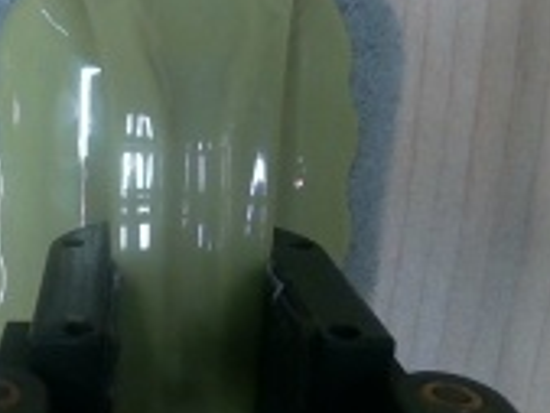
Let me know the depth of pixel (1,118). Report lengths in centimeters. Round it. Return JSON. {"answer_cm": 10}
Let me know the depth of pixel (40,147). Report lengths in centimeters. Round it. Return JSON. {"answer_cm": 10}
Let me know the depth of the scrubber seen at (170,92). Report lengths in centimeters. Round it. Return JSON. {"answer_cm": 9}
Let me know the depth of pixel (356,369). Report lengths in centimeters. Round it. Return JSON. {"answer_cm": 8}
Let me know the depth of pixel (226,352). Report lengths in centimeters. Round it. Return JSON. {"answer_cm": 9}
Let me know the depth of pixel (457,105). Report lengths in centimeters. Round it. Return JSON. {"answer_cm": 16}
